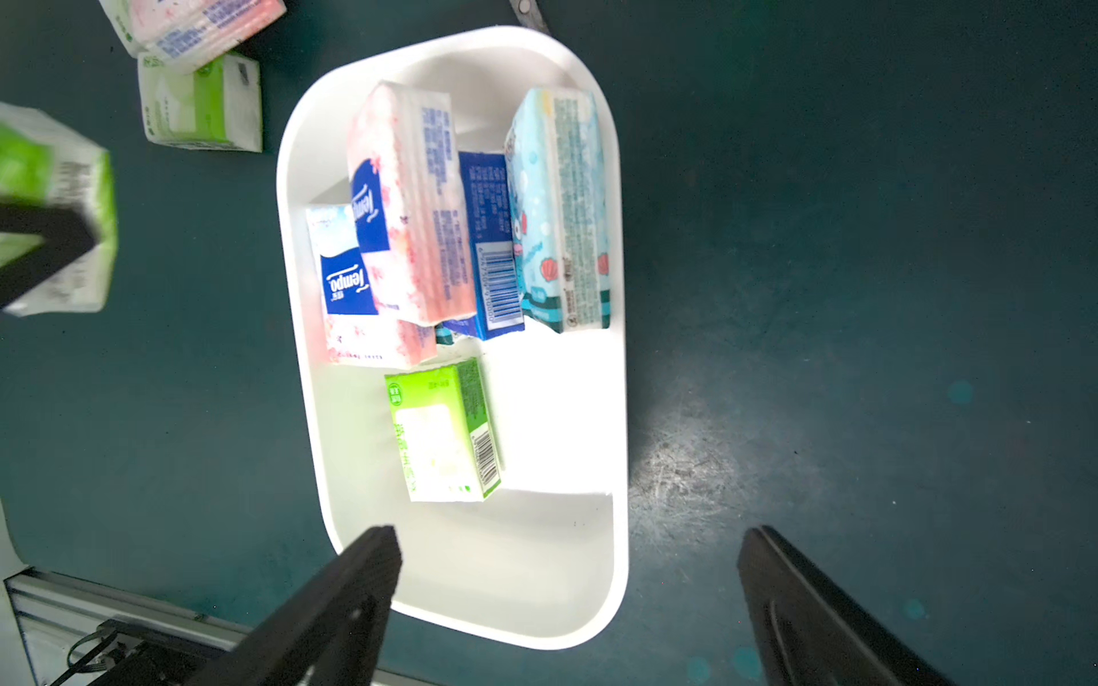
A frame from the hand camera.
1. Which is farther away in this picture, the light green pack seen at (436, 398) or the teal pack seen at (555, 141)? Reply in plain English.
That would be the light green pack.
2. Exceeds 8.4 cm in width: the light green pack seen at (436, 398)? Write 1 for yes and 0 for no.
0
